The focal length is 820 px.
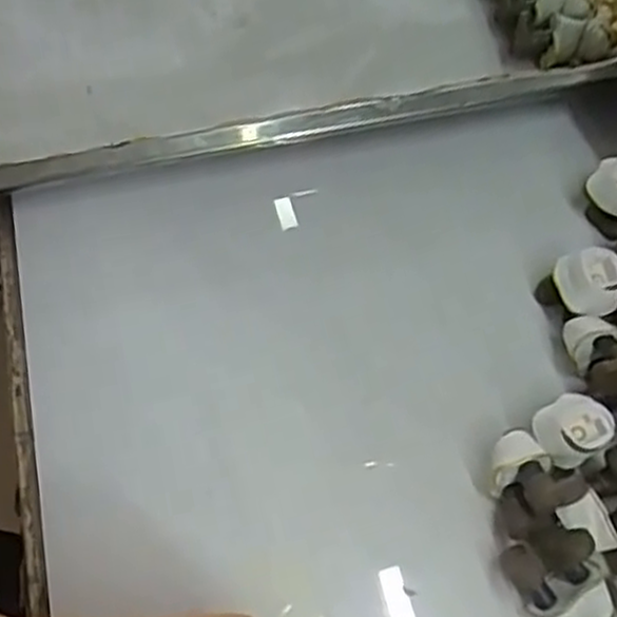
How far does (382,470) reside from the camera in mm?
274

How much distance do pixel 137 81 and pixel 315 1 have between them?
9.0 centimetres

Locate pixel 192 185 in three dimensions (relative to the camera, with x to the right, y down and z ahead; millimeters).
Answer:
(-45, -48, 312)

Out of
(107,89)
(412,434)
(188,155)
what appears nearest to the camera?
(412,434)

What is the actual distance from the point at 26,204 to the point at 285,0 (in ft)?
0.490

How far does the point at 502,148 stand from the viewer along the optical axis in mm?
323

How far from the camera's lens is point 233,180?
31.2cm

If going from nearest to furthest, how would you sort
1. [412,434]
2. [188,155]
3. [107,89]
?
[412,434] → [188,155] → [107,89]

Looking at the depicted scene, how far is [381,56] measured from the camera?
355mm

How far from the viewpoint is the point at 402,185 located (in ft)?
1.031

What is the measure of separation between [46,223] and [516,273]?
0.583 ft

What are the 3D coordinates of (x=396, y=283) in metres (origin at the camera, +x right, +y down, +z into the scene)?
(0.032, -0.010, 0.303)

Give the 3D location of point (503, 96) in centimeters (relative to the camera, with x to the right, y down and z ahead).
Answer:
(7.7, -8.5, 32.7)

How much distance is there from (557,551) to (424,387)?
6.7 cm

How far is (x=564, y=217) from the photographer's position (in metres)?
0.320

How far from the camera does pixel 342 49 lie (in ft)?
1.162

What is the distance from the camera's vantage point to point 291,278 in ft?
0.987

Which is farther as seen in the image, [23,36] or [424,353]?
[23,36]

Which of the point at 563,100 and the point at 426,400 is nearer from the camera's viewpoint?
the point at 426,400

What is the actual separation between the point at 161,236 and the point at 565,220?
154 millimetres

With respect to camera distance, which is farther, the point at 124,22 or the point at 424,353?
the point at 124,22

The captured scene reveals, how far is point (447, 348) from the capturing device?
0.296m

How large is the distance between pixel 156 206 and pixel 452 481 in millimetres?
147
